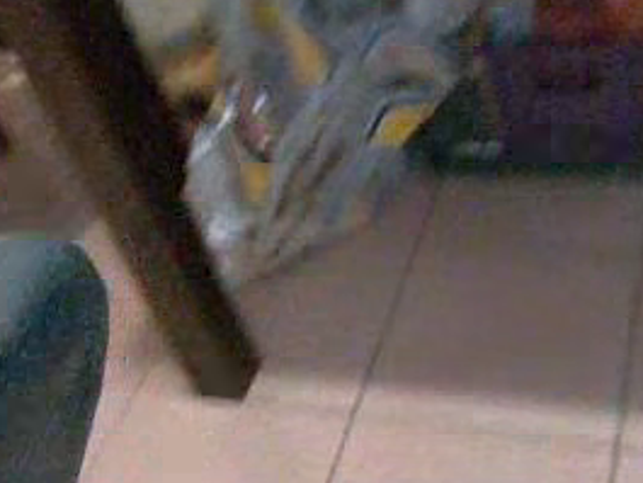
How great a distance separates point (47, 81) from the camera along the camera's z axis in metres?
0.820

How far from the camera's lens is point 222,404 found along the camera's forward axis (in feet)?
3.594

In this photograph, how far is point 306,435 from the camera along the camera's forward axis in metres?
1.034

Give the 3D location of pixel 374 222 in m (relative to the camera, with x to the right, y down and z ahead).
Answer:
(0.069, -0.024, 1.256)

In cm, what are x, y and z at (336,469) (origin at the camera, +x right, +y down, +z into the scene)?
(1.6, 22.8, 99.4)

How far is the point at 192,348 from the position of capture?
3.361 ft

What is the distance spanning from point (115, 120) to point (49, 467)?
30.73 inches

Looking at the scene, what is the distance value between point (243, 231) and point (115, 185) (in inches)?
12.00

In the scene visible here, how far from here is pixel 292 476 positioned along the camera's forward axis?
999 mm

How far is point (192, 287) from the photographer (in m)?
0.963

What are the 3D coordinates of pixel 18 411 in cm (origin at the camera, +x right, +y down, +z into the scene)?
(-2.3, 1.3, 7.7)

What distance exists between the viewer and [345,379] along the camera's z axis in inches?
42.42

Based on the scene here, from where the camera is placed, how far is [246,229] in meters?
1.169

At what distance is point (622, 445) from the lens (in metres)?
0.931
